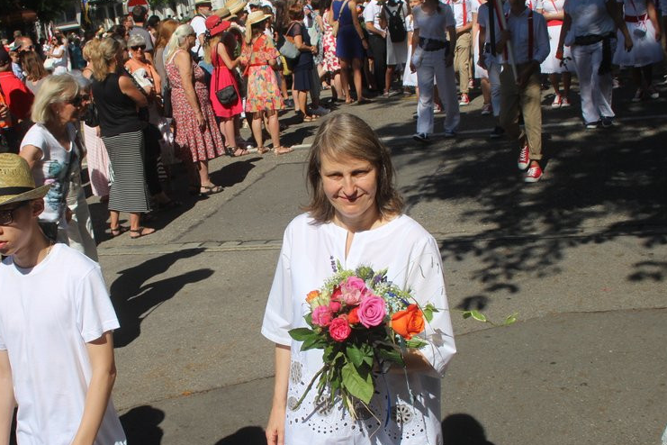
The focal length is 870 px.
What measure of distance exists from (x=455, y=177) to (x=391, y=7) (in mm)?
6152

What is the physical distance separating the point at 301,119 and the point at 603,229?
26.3ft

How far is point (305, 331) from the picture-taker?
2751 mm

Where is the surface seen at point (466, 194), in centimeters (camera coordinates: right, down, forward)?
(131, -28, 875)

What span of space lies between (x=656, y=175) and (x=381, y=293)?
251 inches

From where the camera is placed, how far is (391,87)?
16.6m

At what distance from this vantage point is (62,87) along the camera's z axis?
564 cm

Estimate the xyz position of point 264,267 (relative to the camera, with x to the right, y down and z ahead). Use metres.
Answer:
(-0.60, 0.39, 7.53)

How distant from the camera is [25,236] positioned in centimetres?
303

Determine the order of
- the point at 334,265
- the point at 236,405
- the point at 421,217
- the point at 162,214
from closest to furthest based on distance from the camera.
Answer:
the point at 334,265 → the point at 236,405 → the point at 421,217 → the point at 162,214

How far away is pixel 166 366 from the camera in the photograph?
5876mm

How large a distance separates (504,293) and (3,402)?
3965 millimetres

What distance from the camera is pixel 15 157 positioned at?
323 centimetres

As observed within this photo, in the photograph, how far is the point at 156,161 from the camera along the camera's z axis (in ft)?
31.9

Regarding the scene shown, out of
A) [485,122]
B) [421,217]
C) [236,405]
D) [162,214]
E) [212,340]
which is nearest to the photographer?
[236,405]

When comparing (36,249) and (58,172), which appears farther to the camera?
(58,172)

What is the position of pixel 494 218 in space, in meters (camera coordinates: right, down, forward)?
(1.43, -0.04, 7.89)

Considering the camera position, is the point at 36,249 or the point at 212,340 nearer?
the point at 36,249

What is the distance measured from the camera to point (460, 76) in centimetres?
1408

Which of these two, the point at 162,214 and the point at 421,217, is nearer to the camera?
the point at 421,217

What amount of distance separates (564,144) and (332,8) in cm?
600

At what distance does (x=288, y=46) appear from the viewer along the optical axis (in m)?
13.8

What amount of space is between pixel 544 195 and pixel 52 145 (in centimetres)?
463
